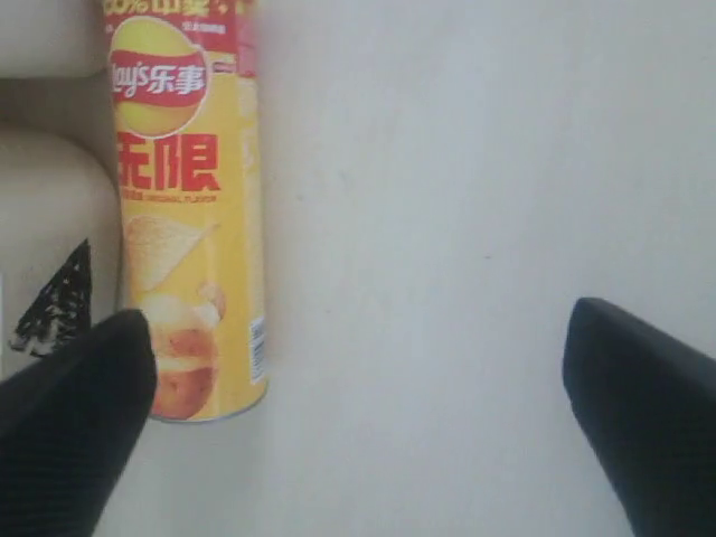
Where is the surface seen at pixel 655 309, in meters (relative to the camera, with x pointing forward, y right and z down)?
(0.261, 0.141, 0.031)

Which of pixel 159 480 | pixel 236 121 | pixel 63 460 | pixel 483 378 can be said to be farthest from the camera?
pixel 159 480

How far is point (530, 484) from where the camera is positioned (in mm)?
291

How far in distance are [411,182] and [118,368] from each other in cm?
19.7

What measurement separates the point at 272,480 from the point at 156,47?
9.75 inches

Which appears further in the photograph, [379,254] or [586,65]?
[379,254]

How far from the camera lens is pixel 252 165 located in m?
0.255

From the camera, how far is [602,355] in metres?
0.102

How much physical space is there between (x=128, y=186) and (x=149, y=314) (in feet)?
0.191

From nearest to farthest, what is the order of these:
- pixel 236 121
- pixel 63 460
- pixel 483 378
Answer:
pixel 63 460
pixel 236 121
pixel 483 378

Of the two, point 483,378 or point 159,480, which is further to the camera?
point 159,480

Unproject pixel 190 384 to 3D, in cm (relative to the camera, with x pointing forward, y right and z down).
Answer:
(25.4, -7.6, 6.5)

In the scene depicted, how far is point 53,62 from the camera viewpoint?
268mm

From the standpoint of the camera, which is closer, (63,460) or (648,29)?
(63,460)

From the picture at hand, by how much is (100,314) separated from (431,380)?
19.8 centimetres

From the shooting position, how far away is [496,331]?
0.281m

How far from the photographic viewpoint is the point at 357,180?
28.5cm

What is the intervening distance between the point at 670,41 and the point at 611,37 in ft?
0.080

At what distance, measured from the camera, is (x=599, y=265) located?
0.866ft

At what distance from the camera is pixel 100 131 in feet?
1.042

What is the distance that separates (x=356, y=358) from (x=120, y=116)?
16.8cm

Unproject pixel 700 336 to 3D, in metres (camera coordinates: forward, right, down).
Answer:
(0.259, 0.161, 0.043)

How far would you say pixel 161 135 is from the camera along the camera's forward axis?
23.1 cm
